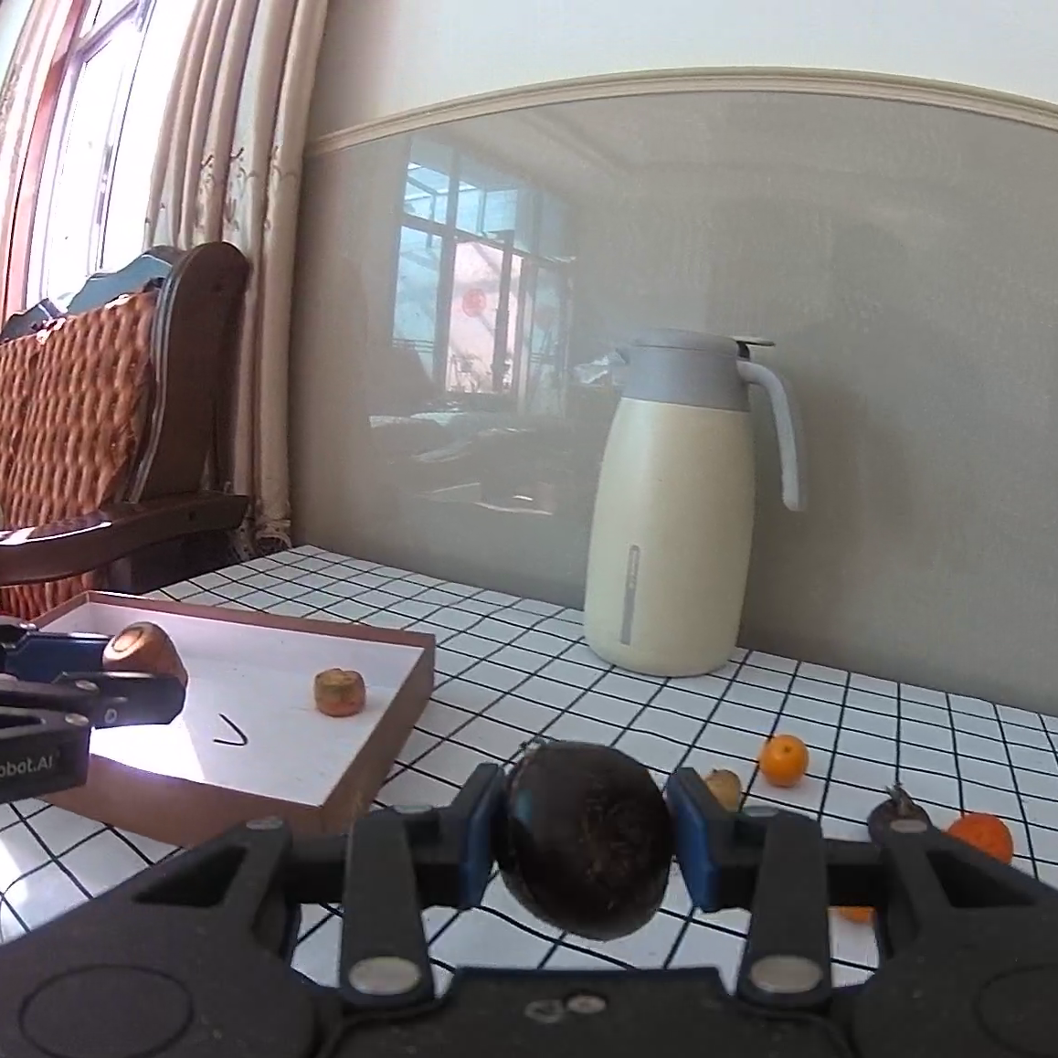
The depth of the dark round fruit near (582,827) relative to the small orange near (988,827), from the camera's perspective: closer.
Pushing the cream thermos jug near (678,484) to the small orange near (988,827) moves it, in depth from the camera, closer
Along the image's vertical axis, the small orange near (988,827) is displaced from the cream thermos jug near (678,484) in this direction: down.
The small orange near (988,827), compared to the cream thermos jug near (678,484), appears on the right side in the image.
